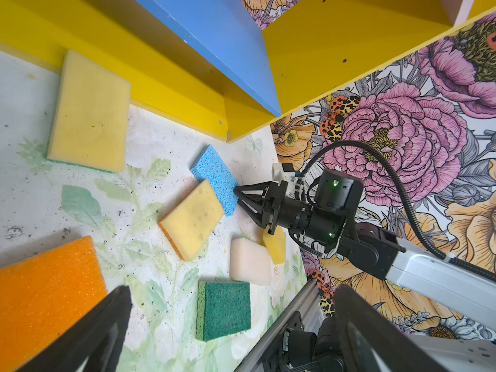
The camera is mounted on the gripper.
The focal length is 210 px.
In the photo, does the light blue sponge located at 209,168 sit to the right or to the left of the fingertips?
left
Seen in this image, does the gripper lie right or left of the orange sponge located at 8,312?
right
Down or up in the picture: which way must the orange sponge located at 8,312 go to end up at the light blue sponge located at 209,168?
up
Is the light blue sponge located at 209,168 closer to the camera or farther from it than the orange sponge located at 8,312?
farther
